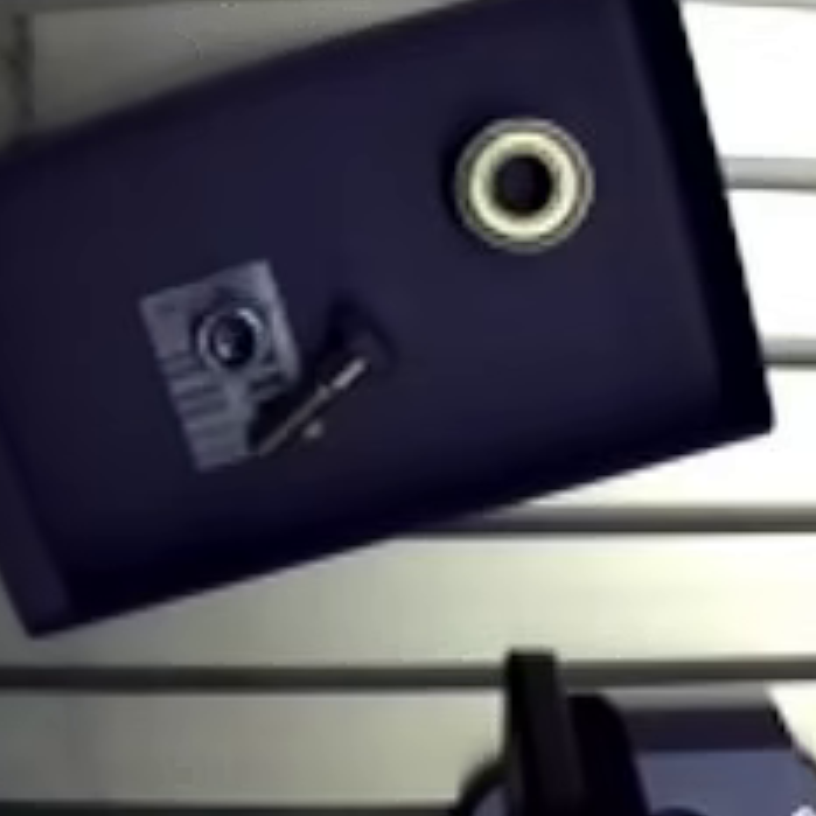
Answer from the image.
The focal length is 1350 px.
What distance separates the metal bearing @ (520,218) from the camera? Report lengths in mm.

330 millimeters

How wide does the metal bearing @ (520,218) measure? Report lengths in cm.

3.4 centimeters

